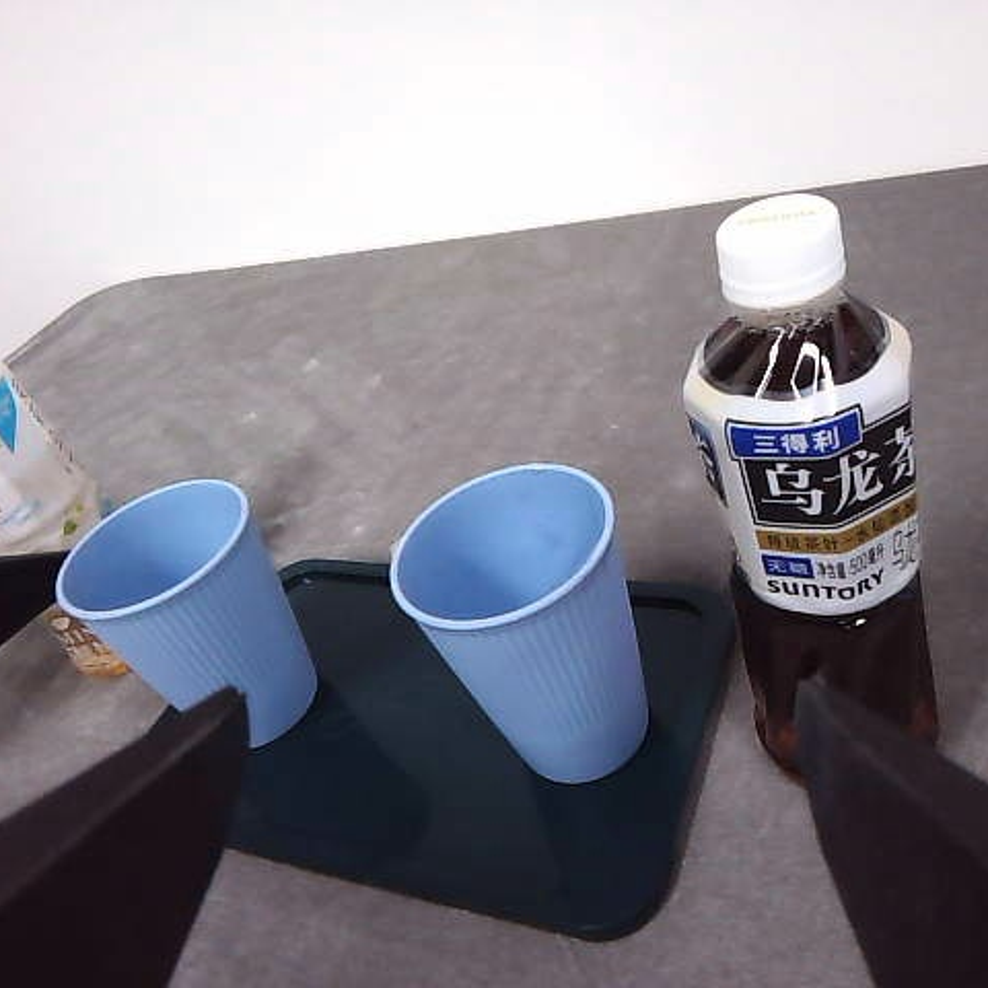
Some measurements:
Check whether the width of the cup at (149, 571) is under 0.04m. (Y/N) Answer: N
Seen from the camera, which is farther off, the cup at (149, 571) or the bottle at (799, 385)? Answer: the cup
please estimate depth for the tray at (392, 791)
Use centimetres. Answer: 39.0cm
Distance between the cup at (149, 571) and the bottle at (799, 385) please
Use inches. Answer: 12.3in
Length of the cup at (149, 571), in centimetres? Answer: 12.2cm
